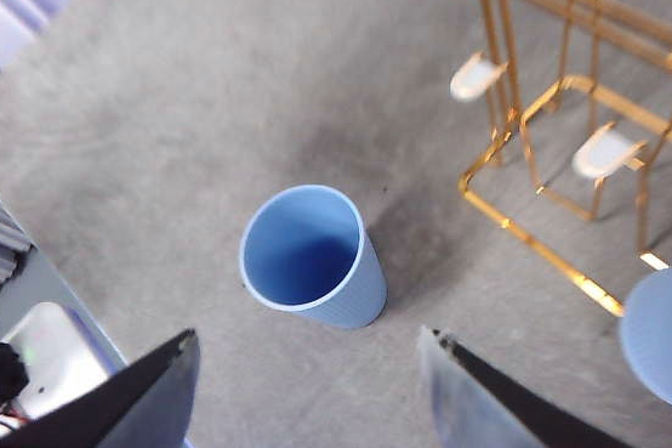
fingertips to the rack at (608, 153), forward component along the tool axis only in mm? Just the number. 137
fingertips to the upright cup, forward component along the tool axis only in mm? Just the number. 267
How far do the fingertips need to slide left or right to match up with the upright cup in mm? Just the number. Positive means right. -8
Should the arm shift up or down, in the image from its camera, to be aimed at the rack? up
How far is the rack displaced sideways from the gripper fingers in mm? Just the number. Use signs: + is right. 134
